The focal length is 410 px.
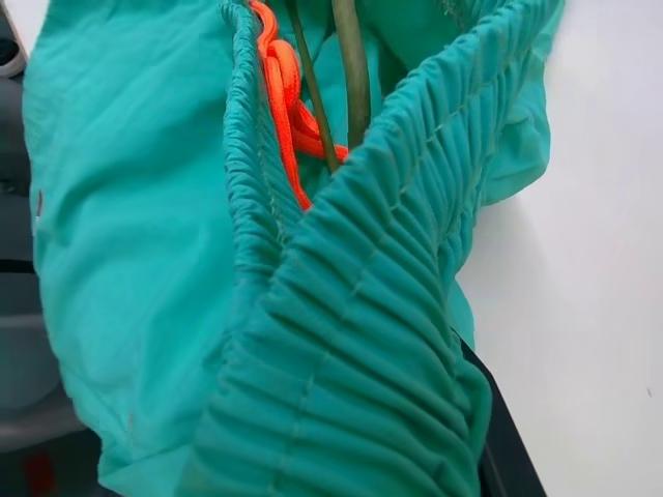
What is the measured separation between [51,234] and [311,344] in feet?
0.421

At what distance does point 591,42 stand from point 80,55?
0.269 meters

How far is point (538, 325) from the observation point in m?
0.195

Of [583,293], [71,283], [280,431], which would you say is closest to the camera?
[280,431]

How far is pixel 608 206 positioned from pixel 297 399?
0.220 meters

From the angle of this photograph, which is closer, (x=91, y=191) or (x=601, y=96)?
(x=91, y=191)

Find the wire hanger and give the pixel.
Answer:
(348, 72)

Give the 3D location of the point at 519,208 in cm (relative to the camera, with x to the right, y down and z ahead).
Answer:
(9.7, -2.0, 20.6)

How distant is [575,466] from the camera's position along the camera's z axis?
18.2cm

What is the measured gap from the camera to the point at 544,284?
7.88 inches

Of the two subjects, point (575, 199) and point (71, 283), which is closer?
point (71, 283)

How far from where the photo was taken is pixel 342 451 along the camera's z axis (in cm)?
6.2

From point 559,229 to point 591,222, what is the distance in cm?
1.9

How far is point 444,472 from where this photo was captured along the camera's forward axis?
61mm

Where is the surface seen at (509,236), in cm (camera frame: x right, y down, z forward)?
(9.0, -0.6, 20.2)

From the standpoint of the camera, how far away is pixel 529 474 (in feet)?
0.203

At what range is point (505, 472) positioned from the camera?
0.201 ft

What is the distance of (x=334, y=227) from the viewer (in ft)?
0.208
